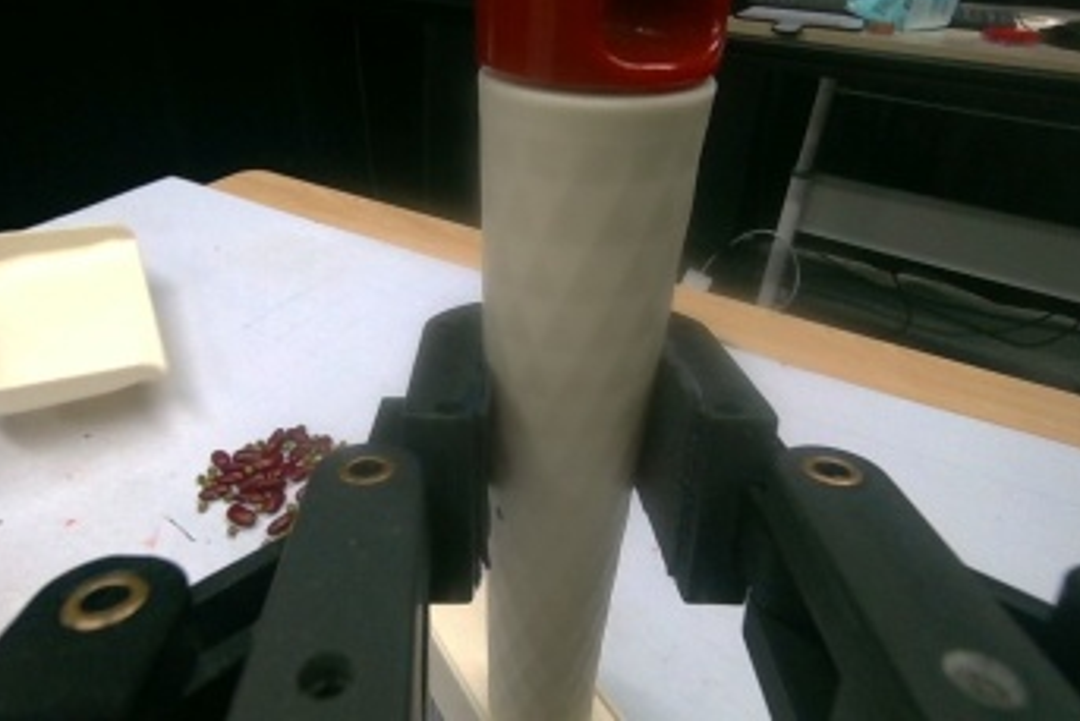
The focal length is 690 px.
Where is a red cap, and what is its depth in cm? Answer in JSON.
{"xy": [584, 26], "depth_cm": 6.2}
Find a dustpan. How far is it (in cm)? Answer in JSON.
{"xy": [39, 335], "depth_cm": 41.0}
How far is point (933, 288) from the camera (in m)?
1.79
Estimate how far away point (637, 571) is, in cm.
30.3
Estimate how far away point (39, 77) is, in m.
1.10
